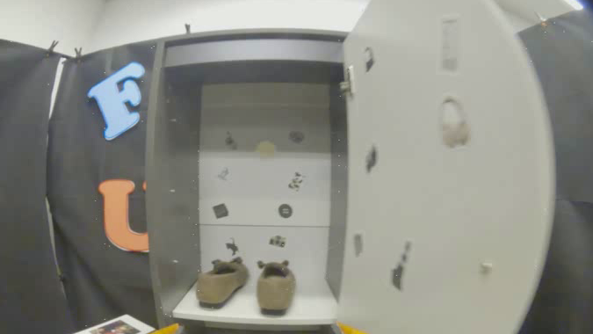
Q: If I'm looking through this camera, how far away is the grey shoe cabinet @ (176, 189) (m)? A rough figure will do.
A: 0.60
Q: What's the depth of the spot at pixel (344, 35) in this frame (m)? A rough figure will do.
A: 0.56
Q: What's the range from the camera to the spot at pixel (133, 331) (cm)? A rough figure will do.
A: 63
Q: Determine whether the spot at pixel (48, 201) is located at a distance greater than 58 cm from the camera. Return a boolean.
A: true
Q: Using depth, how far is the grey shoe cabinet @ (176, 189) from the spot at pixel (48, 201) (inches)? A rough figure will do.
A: 31
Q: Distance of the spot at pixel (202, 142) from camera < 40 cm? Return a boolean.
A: false
